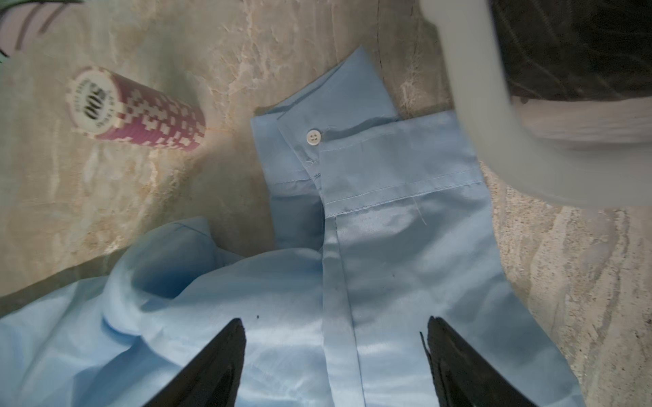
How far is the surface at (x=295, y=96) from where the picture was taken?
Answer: Approximately 18 cm.
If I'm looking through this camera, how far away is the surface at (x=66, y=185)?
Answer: Approximately 22 cm.
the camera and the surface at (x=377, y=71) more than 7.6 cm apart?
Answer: Yes
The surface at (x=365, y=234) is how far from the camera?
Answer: 15 cm.
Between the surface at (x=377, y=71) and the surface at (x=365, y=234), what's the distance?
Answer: They're about 11 cm apart.
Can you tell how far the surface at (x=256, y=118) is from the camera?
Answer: Close to 19 cm.
